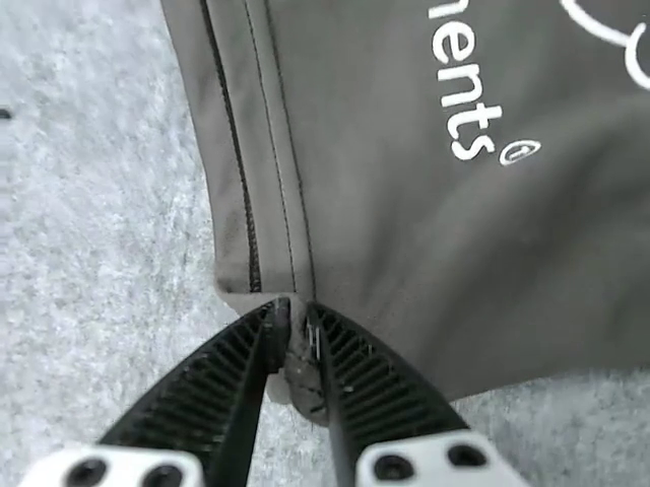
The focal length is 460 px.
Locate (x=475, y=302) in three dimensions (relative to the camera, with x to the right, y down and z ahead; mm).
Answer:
(52, 20, 148)

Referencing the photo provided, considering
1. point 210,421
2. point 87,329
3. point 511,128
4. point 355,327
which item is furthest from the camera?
point 87,329

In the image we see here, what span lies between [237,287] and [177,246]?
0.029 m

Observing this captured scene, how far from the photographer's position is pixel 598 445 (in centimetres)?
16.0

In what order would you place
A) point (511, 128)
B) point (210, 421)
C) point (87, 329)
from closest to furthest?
point (210, 421) → point (511, 128) → point (87, 329)

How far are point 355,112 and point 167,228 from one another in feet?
0.255

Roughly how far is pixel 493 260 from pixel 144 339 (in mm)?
125

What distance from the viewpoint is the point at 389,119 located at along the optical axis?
14.5 cm

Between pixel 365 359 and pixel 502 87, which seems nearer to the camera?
pixel 365 359

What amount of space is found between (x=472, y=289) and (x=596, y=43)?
0.083 m

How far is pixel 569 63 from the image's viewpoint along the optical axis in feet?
0.457

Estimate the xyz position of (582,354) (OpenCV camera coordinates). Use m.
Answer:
(0.085, 0.036, 0.147)

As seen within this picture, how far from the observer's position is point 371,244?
0.149m

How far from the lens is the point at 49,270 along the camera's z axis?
6.69 inches

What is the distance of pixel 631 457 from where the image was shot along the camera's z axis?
0.538 ft

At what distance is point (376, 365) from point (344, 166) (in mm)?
71

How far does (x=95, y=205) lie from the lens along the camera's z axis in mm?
166

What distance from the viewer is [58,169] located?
0.165 metres

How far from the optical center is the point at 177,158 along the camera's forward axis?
16.2 centimetres

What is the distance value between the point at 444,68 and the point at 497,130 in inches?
0.99

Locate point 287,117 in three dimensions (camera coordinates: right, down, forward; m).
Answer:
(-0.008, -0.040, 0.150)

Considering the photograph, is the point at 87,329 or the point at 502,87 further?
the point at 87,329

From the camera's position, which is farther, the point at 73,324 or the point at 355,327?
the point at 73,324
